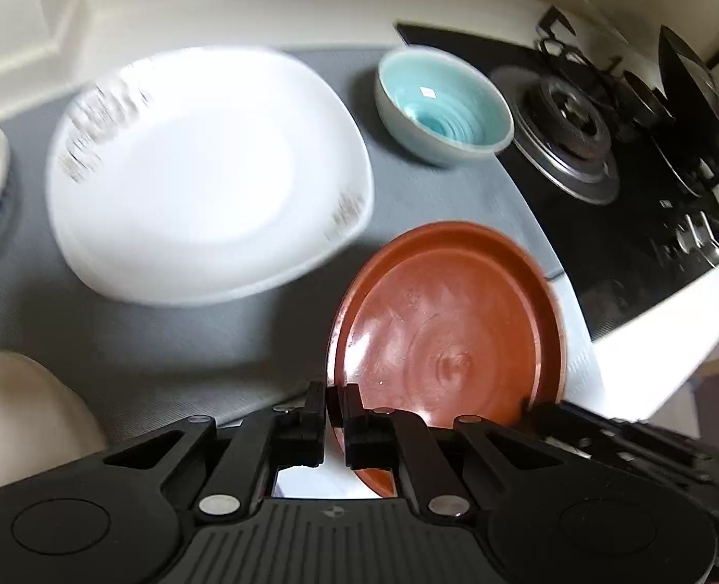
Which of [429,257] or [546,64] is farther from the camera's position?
[546,64]

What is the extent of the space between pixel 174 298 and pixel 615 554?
0.704 feet

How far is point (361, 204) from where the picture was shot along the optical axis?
0.240m

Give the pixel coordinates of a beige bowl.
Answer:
(0,421)

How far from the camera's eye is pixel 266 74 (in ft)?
0.870

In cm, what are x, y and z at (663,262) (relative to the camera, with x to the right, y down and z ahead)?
(40.0, -4.1, 39.7)

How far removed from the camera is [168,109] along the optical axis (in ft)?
0.811

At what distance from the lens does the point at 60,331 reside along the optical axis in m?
0.190

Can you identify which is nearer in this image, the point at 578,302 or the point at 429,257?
the point at 429,257

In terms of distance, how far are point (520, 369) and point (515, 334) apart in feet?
0.063

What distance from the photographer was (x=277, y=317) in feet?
0.771

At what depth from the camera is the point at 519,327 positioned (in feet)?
0.645

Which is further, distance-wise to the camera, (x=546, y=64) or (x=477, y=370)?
(x=546, y=64)

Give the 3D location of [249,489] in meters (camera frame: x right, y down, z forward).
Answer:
(-0.020, 0.036, 0.063)

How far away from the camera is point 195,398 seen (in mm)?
206

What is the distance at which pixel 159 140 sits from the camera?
24.2cm

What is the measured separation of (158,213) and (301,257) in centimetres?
10.0

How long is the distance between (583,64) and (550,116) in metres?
0.343

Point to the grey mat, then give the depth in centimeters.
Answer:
[157,342], 20.9 centimeters
